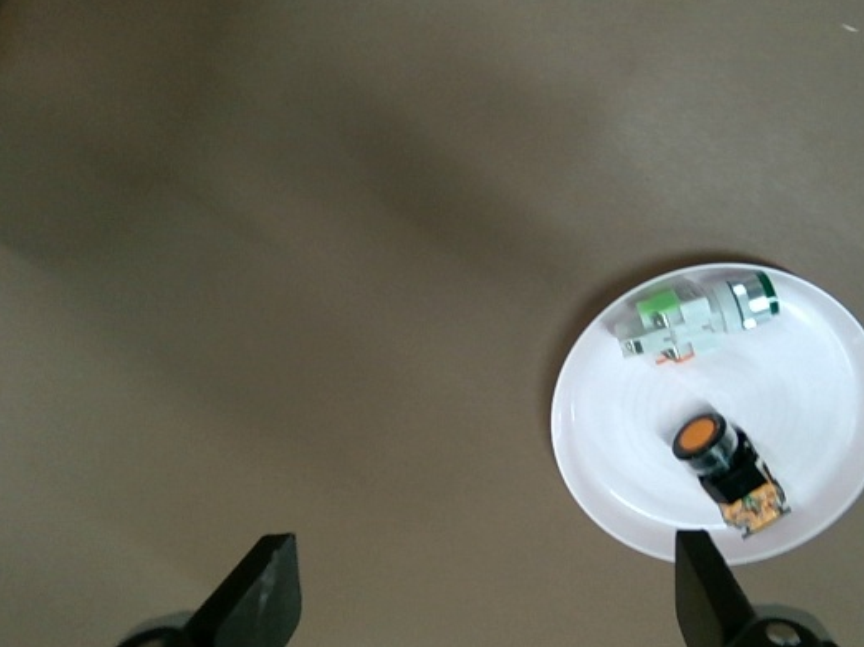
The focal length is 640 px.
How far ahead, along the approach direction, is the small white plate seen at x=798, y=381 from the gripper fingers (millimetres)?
The small white plate seen at x=798, y=381 is 196 mm ahead.
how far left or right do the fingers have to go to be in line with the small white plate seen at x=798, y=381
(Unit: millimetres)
165 mm right.
